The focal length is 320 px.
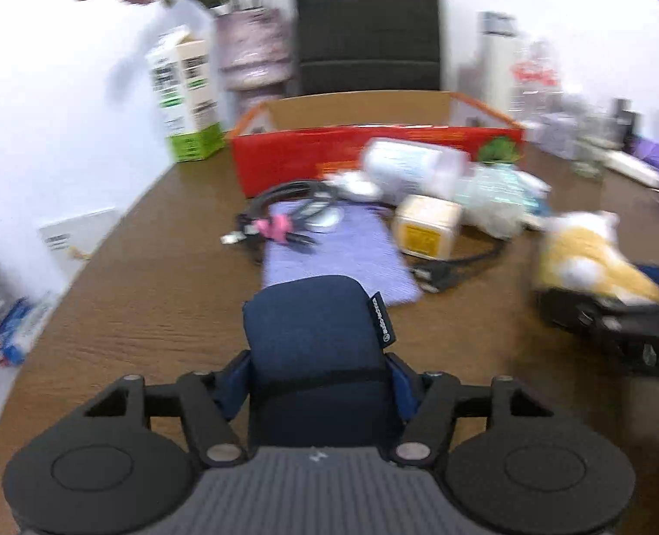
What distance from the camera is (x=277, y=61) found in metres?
0.465

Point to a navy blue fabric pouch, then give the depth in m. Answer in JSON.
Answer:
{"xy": [315, 335], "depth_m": 0.129}

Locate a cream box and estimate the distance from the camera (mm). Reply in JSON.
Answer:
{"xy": [428, 224], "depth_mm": 216}

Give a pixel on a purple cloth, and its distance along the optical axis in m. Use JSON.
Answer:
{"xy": [345, 252], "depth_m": 0.240}

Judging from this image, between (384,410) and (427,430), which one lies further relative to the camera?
(384,410)

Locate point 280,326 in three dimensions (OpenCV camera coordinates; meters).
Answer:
(-0.020, 0.024, 0.132)

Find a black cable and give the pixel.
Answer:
(288, 197)

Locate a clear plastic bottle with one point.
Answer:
[413,170]

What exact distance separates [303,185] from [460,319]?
19.2 cm

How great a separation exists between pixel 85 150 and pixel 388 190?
2.750 ft

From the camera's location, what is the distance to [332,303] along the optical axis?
0.451 feet

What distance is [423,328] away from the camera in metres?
0.186

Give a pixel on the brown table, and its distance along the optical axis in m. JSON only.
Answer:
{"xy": [150, 317], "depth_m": 0.211}

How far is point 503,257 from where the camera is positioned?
0.232 metres

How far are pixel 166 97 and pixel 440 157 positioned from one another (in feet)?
1.394

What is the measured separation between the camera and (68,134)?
0.609 m

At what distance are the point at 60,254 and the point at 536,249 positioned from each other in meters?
1.293

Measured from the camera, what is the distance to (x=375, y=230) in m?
0.258

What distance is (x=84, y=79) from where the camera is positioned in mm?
523

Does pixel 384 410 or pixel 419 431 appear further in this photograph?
pixel 384 410

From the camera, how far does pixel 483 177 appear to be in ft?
0.736

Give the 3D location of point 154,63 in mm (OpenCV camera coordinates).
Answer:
(-268, -322, 377)
